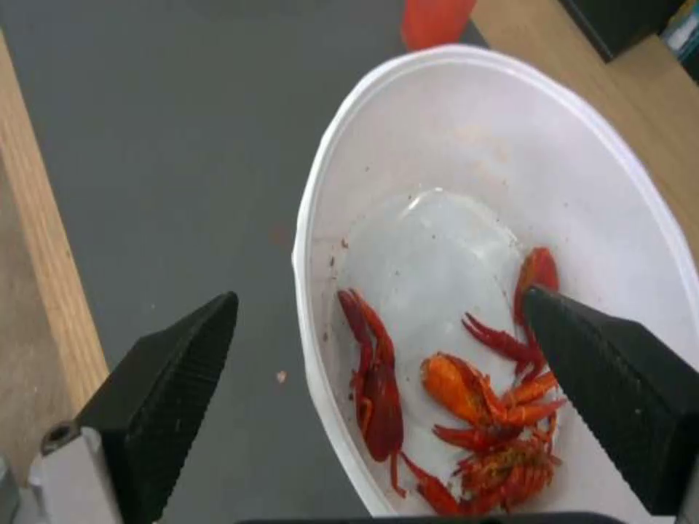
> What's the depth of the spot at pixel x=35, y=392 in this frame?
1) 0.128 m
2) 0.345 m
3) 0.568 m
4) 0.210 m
4) 0.210 m
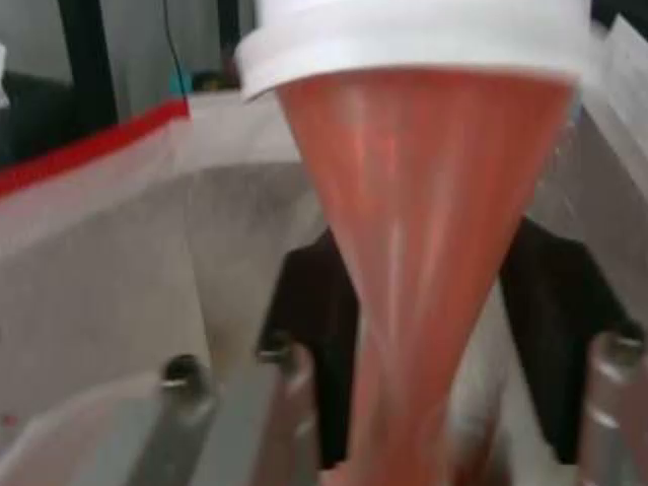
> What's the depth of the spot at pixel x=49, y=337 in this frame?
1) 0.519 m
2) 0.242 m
2) 0.242 m
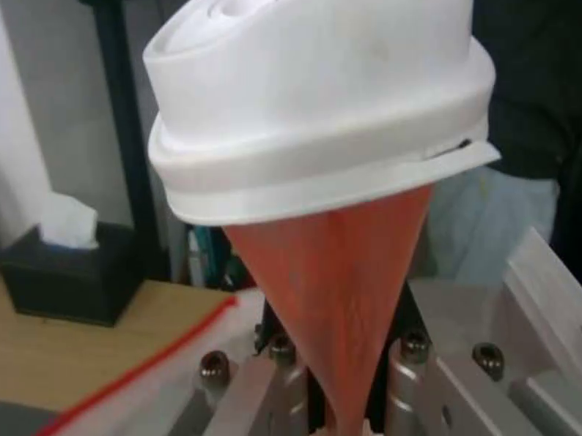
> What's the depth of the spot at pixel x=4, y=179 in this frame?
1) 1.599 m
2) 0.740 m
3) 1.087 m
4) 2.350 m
2) 0.740 m
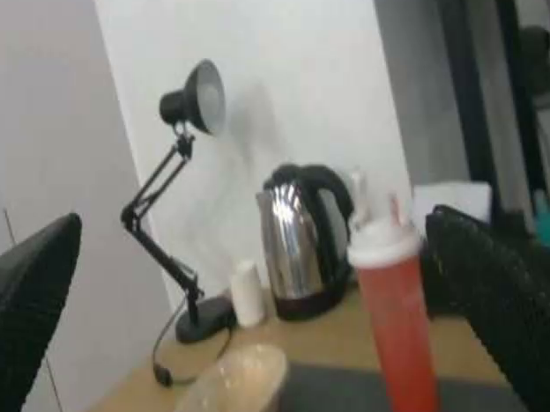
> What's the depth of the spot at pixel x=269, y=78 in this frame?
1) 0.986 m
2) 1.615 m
1) 0.986 m
